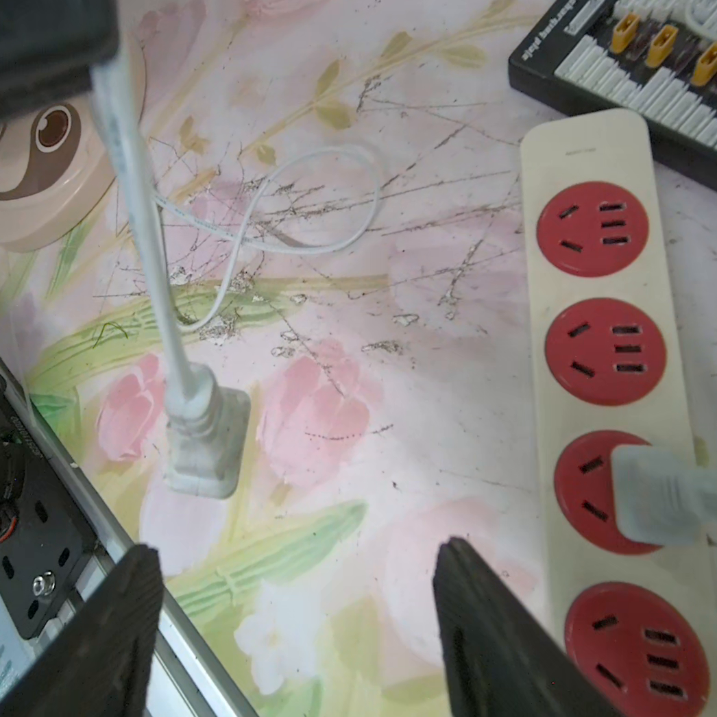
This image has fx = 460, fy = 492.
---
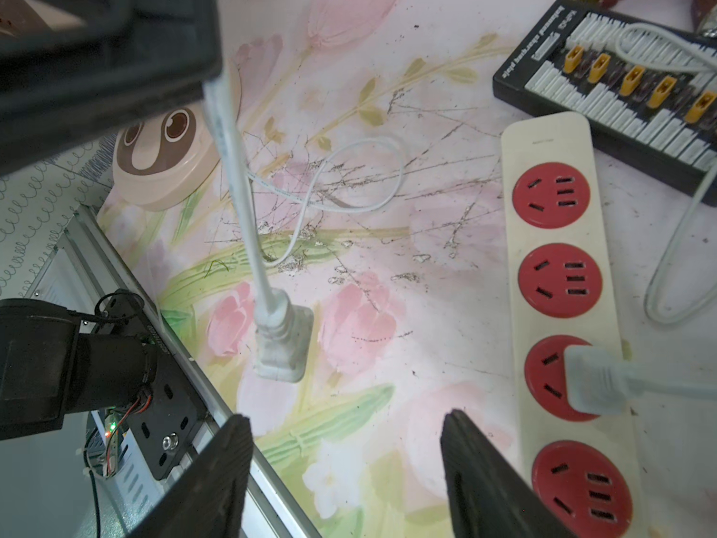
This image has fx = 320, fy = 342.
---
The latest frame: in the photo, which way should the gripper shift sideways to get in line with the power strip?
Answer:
right
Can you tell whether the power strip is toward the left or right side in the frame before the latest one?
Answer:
right
